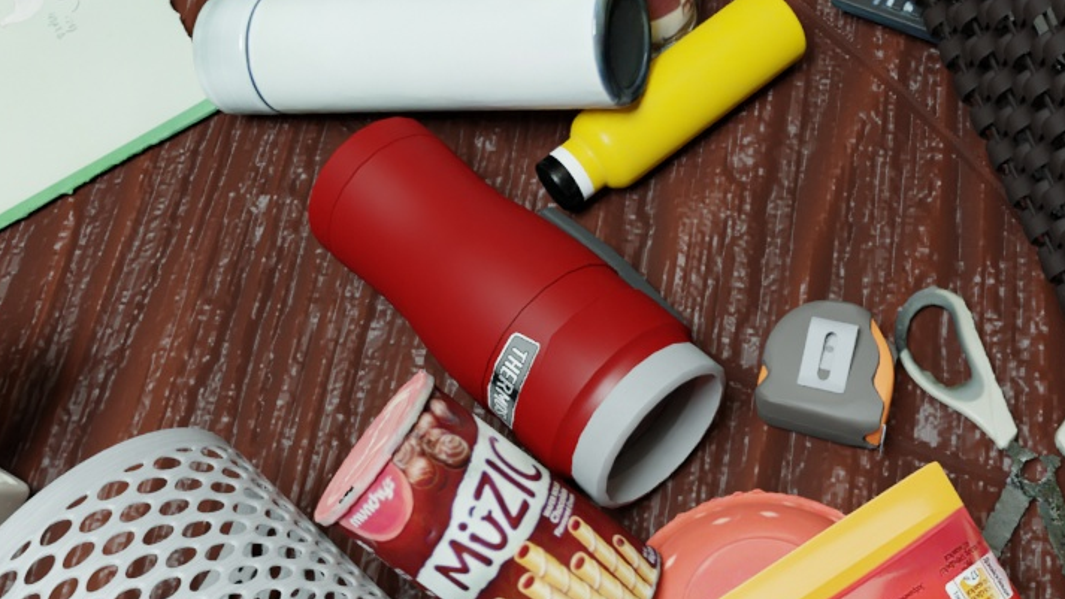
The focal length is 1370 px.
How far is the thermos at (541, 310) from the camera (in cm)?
62.1
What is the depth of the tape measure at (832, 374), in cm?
59.4
